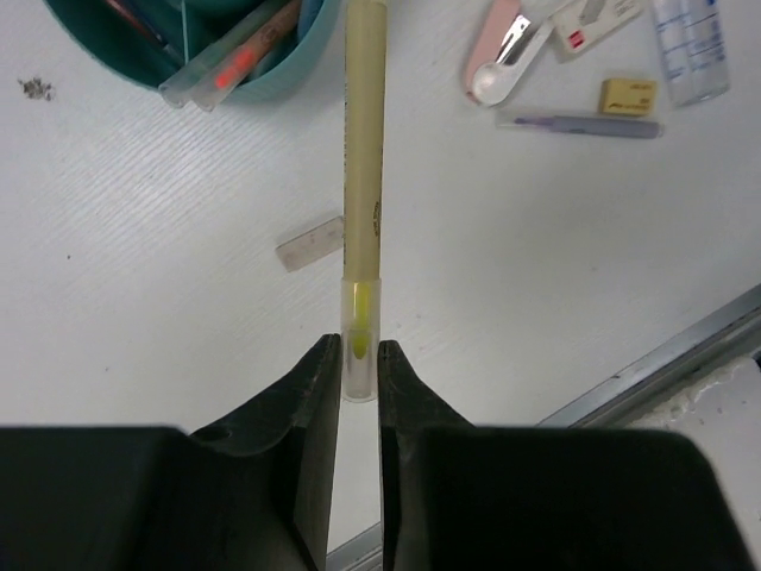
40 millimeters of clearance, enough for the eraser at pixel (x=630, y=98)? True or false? True
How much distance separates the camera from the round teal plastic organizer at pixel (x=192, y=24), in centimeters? The depth is 22.0 centimeters.
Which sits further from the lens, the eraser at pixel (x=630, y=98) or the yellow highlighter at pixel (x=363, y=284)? The eraser.
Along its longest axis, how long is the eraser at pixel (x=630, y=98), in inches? Roughly 1.4 inches.
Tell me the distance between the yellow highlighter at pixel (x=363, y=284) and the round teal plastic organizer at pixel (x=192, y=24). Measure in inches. Just about 6.7 inches.
